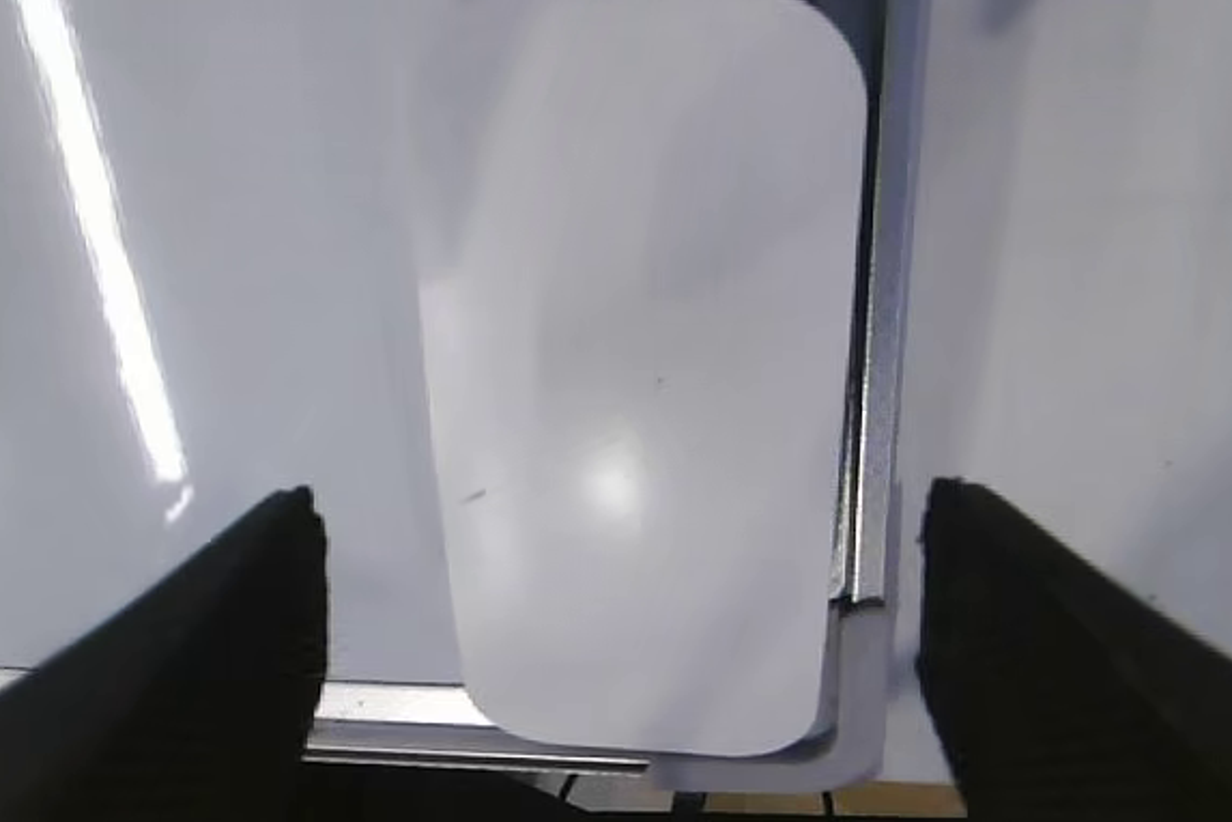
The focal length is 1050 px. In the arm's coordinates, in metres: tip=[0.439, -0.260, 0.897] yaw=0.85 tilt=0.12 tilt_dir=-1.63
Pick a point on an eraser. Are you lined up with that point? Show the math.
Eraser: at (637, 358)
Spot straight below the gripper: (639, 368)
Gap right in the picture ≈ -0.001 m
Gap up in the picture ≈ 0.002 m
Picture right, in the arm's axes = (cos(yaw), sin(yaw)) = (cos(0.85), sin(0.85)) = (0.660, 0.751)
Picture up, in the arm's axes = (-sin(yaw), cos(yaw)) = (-0.751, 0.660)
Move = gap right × picture right + gap up × picture up = -0.001 × (0.660, 0.751) + 0.002 × (-0.751, 0.660) = (-0.002, 0.001) m
New position = tip + move = (0.439, -0.260) + (-0.002, 0.001) = (0.437, -0.259) m
Length of the move = √((-0.002)² + 0.001²) = 0.002 m
Lined up (within 0.02 m)? 0.002 < 0.02, so yes
